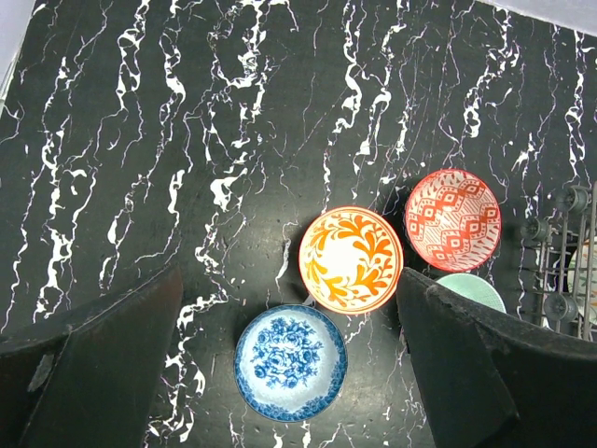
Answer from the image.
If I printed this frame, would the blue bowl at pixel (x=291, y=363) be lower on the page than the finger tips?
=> yes
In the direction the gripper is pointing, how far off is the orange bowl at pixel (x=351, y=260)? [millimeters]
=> about 167 millimeters
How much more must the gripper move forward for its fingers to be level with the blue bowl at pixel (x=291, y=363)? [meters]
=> about 0.067 meters
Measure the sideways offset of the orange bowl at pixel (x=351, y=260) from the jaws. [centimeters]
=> 7.1 centimeters right
